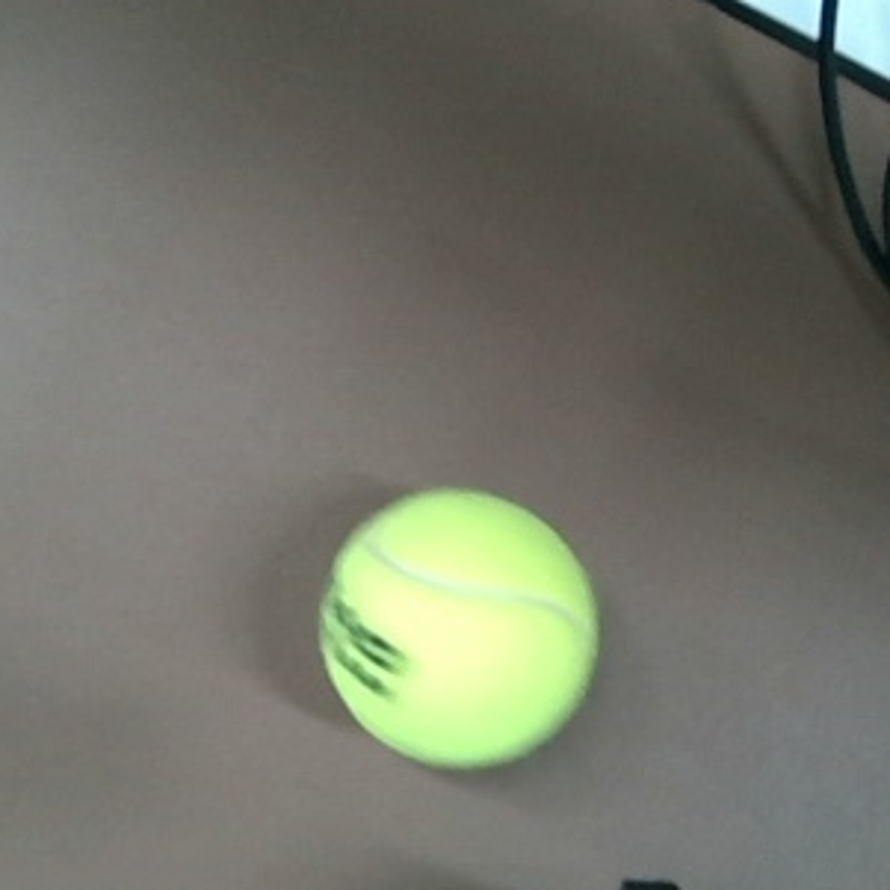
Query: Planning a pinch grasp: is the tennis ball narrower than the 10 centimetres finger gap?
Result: yep
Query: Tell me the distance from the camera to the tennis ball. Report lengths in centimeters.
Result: 25.5 centimetres or so.
